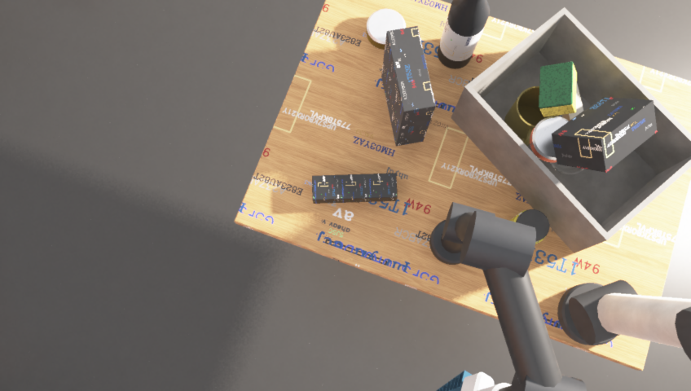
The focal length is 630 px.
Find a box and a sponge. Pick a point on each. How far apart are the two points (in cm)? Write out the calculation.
Box: pixel (605, 133), depth: about 107.9 cm
Sponge: pixel (557, 89), depth: about 118.4 cm
Gap across the image: about 10.4 cm
Depth gap = 118.4 - 107.9 = 10.5 cm
Straight-line distance = sqrt(gap across the image^2 + depth gap^2) = sqrt(10.4^2 + 10.5^2) = 14.8 cm
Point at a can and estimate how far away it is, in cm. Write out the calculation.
Pixel: (382, 24)
Edge pixels: (369, 40), (396, 12)
Size in the image = sqrt((396 - 369)^2 + (40 - 12)^2) = 39 px
Real size: about 8.7 cm
Distance from the camera = focal length * real size / size in the image = 630 * 8.7 / 39 = 140.5 cm
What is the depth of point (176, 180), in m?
2.10
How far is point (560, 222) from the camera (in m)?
1.24
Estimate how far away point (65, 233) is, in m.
2.06
